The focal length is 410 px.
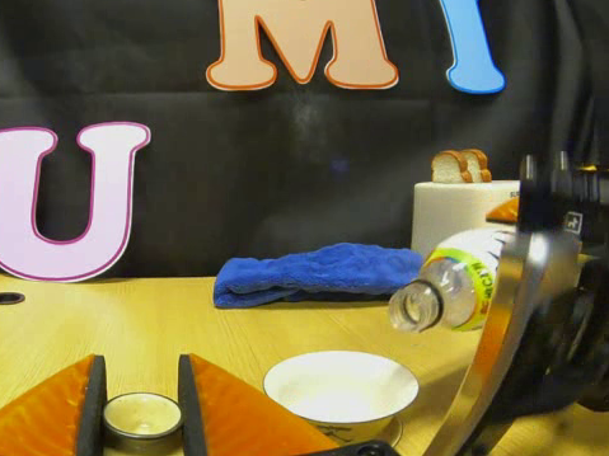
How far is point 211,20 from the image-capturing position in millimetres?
598

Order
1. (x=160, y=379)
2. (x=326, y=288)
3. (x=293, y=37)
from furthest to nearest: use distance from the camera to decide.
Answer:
1. (x=293, y=37)
2. (x=326, y=288)
3. (x=160, y=379)

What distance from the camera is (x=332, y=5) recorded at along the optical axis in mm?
652

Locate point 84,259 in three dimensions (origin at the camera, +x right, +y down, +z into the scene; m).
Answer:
(-0.335, 0.064, 0.563)

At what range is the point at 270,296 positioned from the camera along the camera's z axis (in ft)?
1.67

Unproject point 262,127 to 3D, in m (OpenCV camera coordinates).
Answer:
(-0.065, -0.189, 0.659)

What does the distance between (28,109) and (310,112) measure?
0.48 m

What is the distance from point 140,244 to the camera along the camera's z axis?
0.62 metres

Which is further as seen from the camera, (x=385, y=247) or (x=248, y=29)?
(x=385, y=247)

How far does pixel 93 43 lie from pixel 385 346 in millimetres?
653

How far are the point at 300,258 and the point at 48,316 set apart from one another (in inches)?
13.02

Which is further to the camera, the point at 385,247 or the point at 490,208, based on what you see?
the point at 385,247

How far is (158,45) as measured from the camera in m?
0.58

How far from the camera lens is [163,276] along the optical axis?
0.65 metres

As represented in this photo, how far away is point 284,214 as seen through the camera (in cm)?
70.2

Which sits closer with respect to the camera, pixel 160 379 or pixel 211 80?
pixel 160 379

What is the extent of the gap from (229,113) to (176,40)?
17.0 cm

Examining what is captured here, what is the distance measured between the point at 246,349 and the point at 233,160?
0.38 m

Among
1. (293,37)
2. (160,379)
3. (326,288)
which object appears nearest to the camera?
(160,379)

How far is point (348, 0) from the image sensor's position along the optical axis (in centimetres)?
66.0

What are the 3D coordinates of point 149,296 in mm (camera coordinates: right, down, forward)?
(-207, 112, 526)

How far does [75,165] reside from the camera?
1.855 ft

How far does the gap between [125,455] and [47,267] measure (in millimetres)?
562
